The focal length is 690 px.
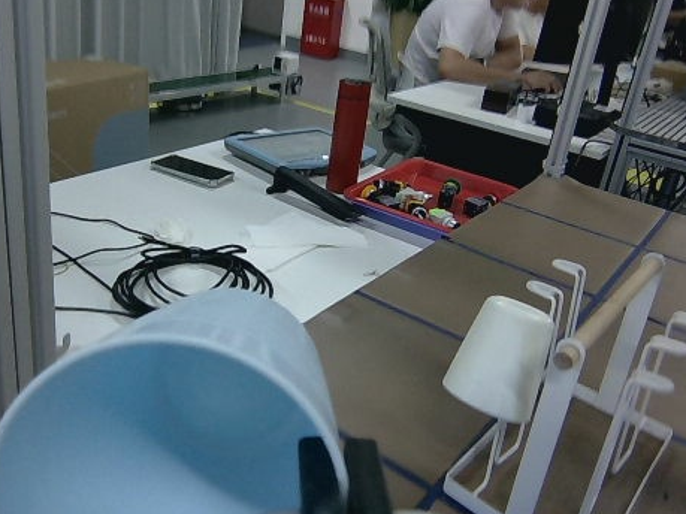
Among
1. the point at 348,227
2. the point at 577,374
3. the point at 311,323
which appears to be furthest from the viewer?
the point at 348,227

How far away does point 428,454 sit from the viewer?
64.4 centimetres

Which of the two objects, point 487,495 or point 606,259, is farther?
point 606,259

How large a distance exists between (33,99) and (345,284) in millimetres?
720

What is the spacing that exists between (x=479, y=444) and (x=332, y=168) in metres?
0.834

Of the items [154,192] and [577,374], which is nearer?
[577,374]

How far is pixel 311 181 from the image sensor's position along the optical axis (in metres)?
1.333

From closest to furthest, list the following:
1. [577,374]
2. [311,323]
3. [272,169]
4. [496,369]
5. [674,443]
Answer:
[577,374], [496,369], [674,443], [311,323], [272,169]

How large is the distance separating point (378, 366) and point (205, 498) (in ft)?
1.845

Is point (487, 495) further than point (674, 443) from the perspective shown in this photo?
No

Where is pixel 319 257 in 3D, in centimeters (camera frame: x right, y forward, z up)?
(-3.9, 113.4, -0.1)

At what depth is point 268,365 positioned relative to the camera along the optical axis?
0.484 feet

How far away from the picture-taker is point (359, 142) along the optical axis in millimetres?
1371

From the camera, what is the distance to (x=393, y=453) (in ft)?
2.095

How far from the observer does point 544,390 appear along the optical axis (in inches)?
20.42

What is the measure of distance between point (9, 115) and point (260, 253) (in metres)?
0.749

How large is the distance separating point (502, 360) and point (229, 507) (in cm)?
39.7

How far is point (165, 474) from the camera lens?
201 mm

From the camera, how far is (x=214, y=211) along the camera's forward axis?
1.239m

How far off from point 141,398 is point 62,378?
0.043 m

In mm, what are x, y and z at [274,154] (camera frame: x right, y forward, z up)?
(-146, 1463, 218)

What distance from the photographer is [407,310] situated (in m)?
0.872

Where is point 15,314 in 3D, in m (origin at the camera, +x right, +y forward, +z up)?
(-0.208, 0.429, -0.037)
